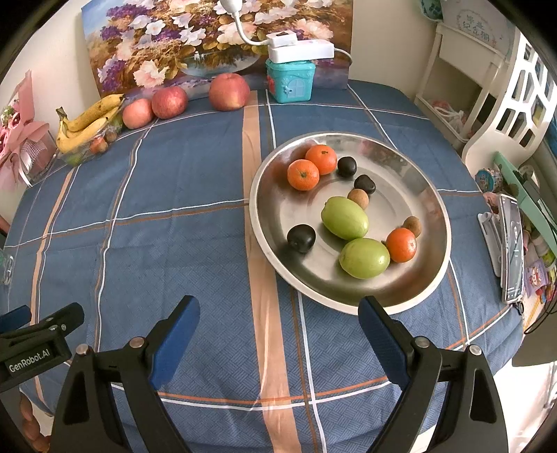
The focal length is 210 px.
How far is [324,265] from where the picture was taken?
0.206m

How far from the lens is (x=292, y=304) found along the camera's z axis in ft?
0.624

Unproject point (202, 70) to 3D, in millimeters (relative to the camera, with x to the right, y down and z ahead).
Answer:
(-156, -350, 321)

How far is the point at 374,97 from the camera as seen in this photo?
0.378m

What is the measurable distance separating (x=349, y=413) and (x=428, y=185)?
272 millimetres

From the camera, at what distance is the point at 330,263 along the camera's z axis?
0.207 metres

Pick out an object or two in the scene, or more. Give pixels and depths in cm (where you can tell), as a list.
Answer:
- phone [512, 244]
- round steel plate [418, 279]: 18.2 cm
- teal box [291, 82]: 30.6 cm

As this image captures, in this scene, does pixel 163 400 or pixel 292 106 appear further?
pixel 292 106

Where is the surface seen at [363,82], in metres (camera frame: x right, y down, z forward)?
(0.227, -0.414, 0.419)

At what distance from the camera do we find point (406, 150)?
0.290 meters

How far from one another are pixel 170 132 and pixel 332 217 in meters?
0.308

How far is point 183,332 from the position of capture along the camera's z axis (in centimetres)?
8.3

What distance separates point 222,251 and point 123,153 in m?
0.298

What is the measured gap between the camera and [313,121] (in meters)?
0.306

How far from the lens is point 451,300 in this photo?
181mm

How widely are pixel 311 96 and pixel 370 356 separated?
0.449 metres

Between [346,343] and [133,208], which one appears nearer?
[346,343]
